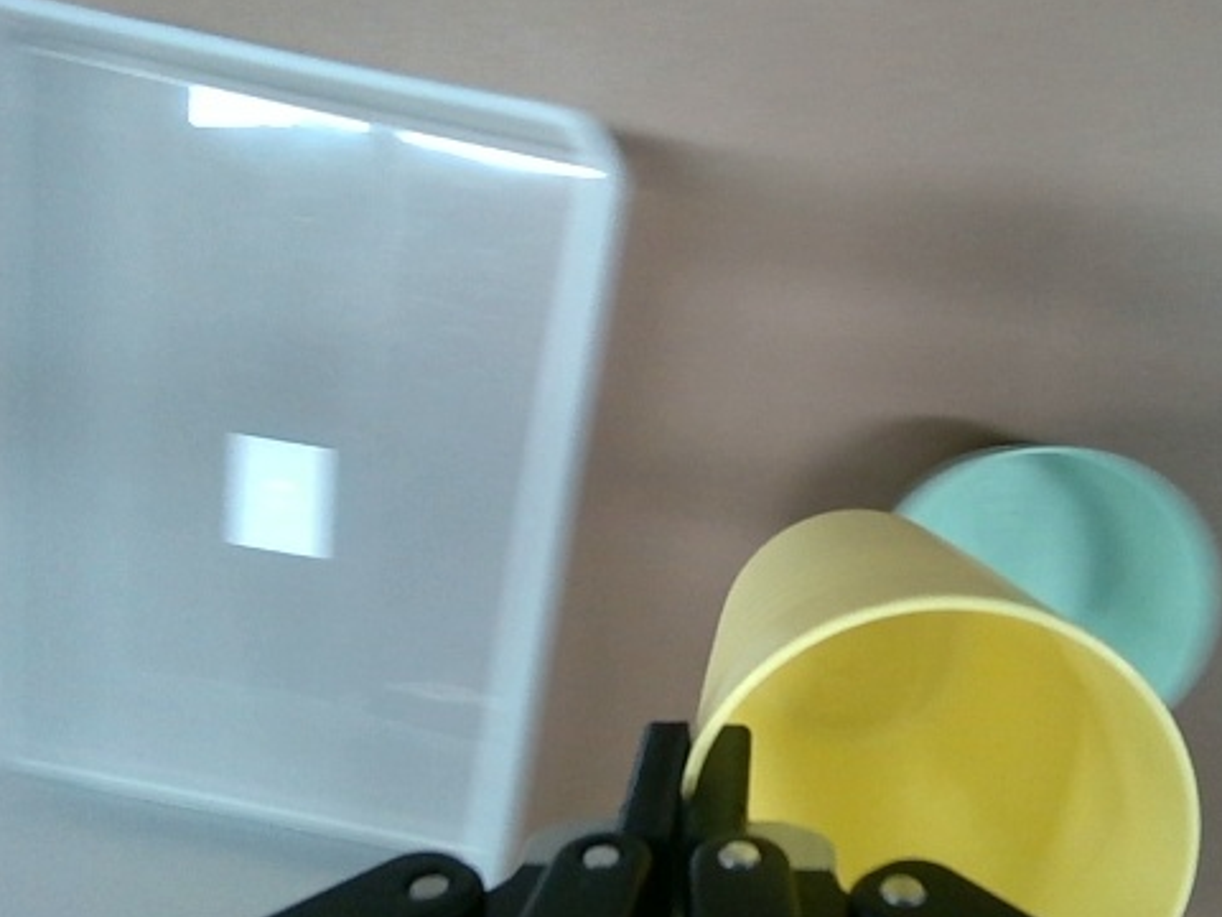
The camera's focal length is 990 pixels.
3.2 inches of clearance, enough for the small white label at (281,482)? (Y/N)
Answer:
Y
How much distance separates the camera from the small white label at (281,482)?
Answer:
Close to 38.0 centimetres.
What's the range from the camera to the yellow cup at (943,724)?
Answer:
About 22.8 centimetres from the camera.
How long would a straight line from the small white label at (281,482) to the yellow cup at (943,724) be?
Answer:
Best guess: 27.8 centimetres.
